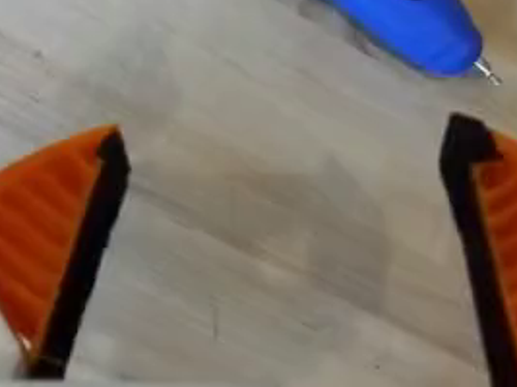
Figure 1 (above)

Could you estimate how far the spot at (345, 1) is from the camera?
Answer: Roughly 39.7 cm.
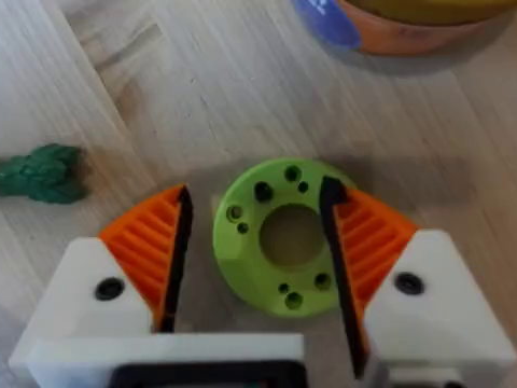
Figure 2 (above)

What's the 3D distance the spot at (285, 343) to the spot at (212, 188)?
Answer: Roughly 15.8 cm.
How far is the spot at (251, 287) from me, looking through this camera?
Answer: Roughly 21.9 cm.
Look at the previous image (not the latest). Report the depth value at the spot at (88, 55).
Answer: Roughly 38.6 cm.
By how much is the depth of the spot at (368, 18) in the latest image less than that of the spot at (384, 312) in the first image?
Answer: 26.3 cm.
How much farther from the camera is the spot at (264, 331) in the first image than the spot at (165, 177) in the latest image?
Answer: 17.5 cm.
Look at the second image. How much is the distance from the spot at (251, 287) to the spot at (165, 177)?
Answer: Roughly 8.3 cm.
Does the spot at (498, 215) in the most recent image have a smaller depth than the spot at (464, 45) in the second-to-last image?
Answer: Yes.
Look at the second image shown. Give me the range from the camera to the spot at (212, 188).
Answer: Roughly 23.8 cm.
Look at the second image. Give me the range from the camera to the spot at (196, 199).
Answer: Roughly 23.7 cm.
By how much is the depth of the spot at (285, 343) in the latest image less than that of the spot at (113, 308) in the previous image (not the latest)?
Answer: 30.2 cm.
